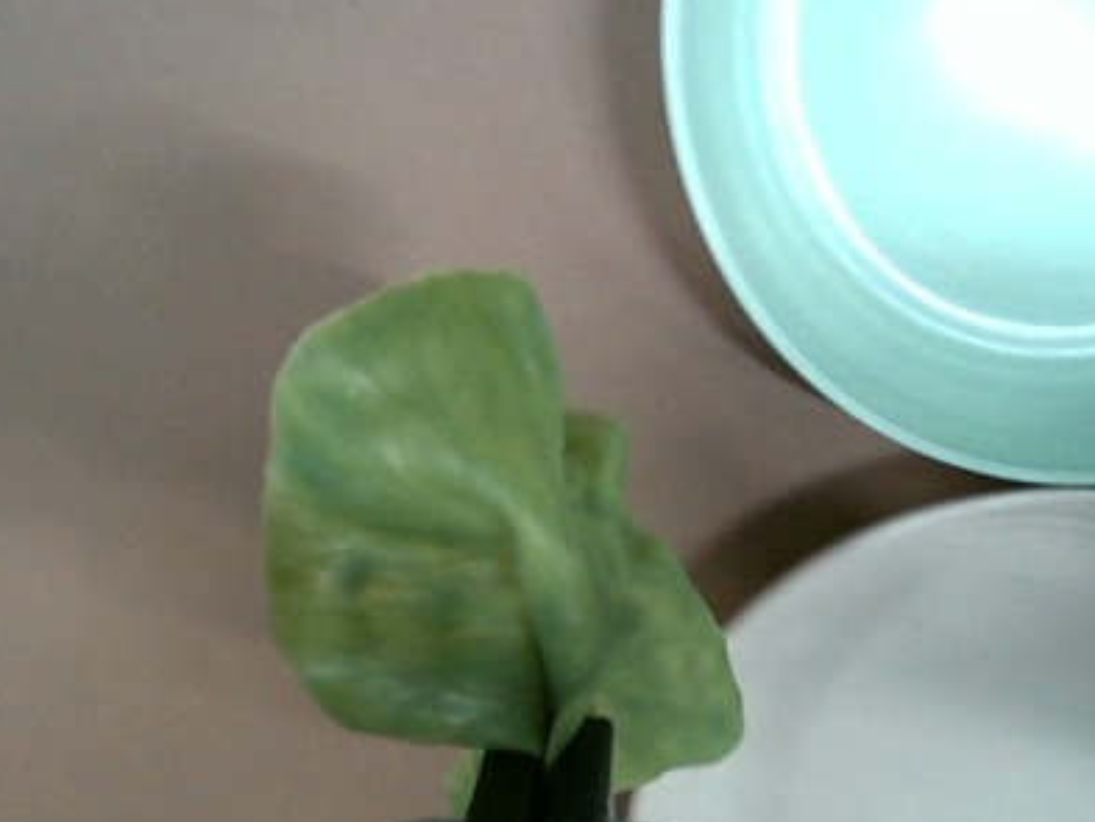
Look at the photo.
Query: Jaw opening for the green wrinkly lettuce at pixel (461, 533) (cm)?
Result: 5.4 cm, roughly.
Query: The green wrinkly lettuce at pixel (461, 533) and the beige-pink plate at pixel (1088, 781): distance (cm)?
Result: The distance is about 22.9 cm.
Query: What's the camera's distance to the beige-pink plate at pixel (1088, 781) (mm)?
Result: About 297 mm.
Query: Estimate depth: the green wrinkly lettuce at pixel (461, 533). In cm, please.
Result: 14.8 cm from the camera.
